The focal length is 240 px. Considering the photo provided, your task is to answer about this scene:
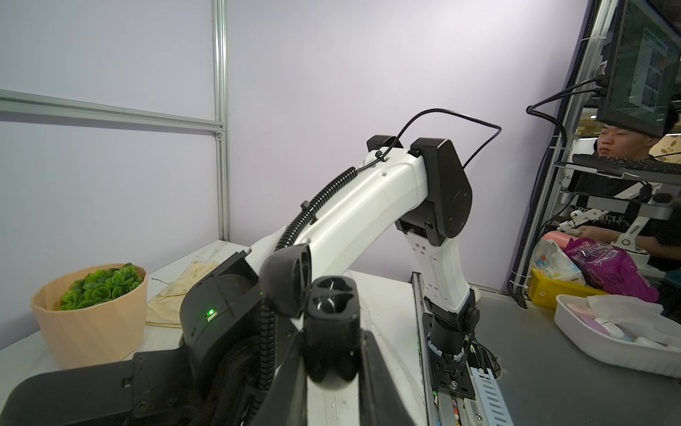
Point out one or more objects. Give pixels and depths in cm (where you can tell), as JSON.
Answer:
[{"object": "black case", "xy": [332, 320], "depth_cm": 7.7}, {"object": "lid", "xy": [287, 280]}]

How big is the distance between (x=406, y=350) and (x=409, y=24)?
763mm

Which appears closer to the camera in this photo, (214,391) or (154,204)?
(214,391)

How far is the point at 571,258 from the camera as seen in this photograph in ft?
2.241

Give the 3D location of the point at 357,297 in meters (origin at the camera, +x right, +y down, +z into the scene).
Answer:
(0.008, 0.030, 0.086)

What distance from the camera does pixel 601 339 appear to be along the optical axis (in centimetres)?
50.5

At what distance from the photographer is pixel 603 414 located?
409 millimetres

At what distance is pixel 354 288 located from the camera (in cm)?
8.9

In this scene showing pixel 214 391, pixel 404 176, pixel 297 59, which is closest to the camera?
pixel 214 391

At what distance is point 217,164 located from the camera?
876 mm

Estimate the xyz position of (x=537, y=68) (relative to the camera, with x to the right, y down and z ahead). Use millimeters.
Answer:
(520, -337, 610)

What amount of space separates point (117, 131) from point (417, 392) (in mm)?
805

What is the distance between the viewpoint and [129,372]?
0.156 metres

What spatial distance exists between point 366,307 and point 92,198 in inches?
26.43

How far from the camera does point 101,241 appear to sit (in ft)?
1.817

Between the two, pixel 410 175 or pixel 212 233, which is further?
pixel 212 233

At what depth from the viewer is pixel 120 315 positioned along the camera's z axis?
38.1 centimetres

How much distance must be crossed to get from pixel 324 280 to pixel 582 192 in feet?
2.731
